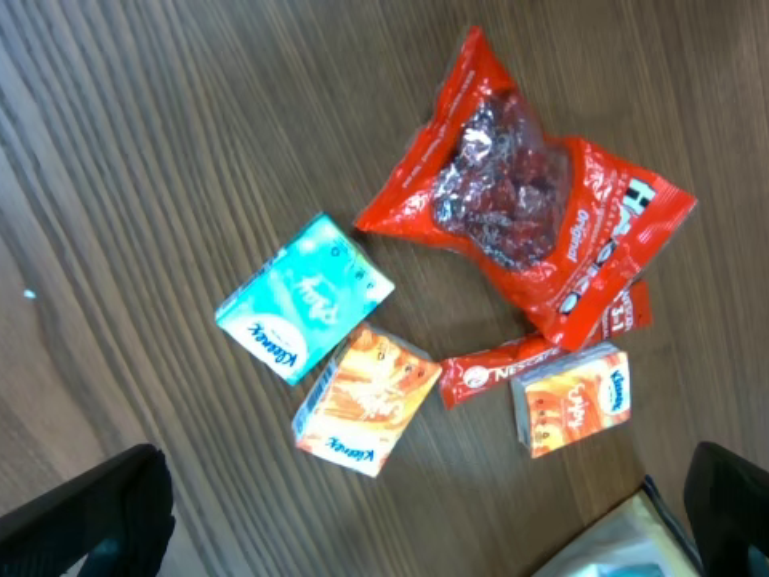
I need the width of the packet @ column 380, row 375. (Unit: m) About 0.054 m across.
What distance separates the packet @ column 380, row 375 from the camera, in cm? Approximately 27.6 cm.
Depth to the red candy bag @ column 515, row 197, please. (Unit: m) 0.267 m from the camera.
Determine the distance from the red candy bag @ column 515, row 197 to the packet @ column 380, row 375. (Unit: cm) Just about 11.6 cm.
